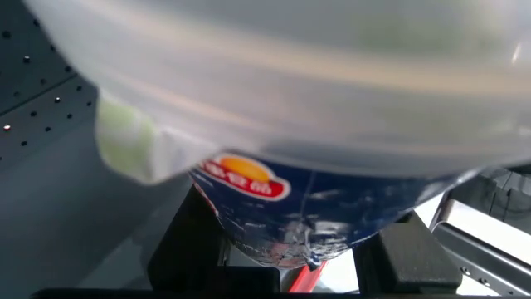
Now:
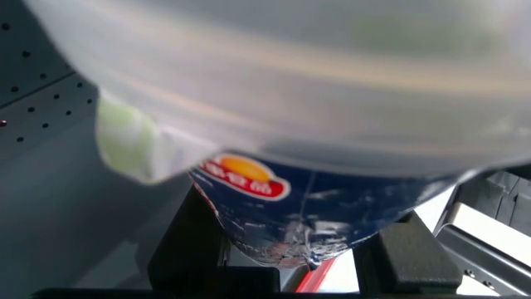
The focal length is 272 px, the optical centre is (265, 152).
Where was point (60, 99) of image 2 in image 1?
[60, 103]
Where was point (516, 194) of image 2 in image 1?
[509, 189]
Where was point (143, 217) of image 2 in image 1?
[143, 217]
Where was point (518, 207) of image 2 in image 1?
[512, 201]
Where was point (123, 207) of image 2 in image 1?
[123, 208]
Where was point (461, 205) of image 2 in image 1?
[455, 202]
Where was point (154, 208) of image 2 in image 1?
[154, 208]
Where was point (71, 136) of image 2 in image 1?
[72, 139]
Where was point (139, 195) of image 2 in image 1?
[139, 196]
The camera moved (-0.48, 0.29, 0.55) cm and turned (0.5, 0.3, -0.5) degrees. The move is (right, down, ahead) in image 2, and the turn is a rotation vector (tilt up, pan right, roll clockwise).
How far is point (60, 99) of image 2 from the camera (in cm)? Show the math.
In image 1: (60, 103)
Lens distortion: small
With the camera's turn undone = (60, 103) rotated by (-0.5, -0.3, 0.5) degrees = (59, 103)
Shift in y = 103 - 99 = 4 px, too small to triangulate
Depth by eye ≈ 22.8 cm
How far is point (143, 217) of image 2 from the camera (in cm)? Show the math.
In image 1: (143, 217)
Lens distortion: small
With the camera's turn undone = (143, 217) rotated by (-0.5, -0.3, 0.5) degrees = (140, 219)
Shift in x = 140 - 143 = -3 px, too small to triangulate
Depth by eye ≈ 24.0 cm
